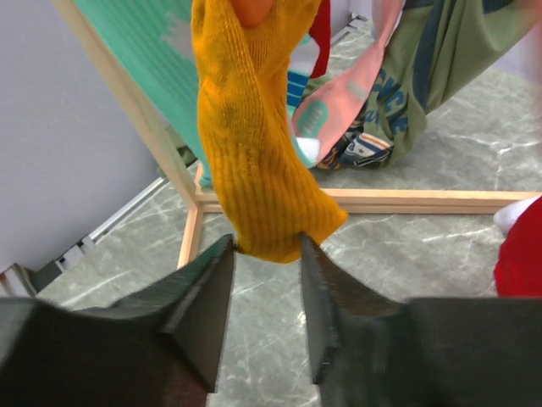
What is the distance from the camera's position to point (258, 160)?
12.7 centimetres

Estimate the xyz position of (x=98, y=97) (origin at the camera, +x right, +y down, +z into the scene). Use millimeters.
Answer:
(-206, -120, 381)

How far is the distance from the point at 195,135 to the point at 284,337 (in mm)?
246

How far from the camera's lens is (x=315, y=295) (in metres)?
0.094

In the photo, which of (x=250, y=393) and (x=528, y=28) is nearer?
(x=528, y=28)

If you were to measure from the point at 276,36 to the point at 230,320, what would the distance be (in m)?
0.320

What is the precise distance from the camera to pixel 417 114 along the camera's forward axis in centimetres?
36.5

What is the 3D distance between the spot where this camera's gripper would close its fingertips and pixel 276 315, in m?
0.244

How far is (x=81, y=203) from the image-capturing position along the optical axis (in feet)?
1.451

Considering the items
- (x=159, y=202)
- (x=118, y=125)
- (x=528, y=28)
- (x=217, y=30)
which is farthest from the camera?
(x=159, y=202)

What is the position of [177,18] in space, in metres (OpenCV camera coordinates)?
(-0.037, -0.069, 0.123)

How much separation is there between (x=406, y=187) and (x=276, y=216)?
340mm

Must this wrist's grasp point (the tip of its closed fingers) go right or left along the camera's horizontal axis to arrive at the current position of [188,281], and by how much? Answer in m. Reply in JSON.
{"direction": "left", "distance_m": 0.019}

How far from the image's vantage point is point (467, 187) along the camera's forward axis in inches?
16.80

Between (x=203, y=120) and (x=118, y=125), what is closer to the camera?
(x=203, y=120)

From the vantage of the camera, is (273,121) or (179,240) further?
(179,240)

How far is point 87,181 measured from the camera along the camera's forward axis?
431mm

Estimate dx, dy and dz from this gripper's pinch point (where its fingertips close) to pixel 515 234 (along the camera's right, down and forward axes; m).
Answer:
(0.168, 0.004, 0.076)

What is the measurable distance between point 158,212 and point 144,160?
83 mm

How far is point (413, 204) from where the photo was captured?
1.309 ft

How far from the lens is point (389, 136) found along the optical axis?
1.291 ft

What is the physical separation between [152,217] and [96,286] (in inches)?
4.19

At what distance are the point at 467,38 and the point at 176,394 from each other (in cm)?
34.3

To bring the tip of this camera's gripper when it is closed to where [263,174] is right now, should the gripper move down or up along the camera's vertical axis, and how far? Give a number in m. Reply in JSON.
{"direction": "up", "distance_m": 0.029}

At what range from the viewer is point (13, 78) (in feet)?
1.018

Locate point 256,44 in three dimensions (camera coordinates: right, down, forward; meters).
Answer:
(-0.008, -0.055, 0.117)

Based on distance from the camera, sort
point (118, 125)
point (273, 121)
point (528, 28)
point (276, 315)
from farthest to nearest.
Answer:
point (118, 125) → point (276, 315) → point (528, 28) → point (273, 121)
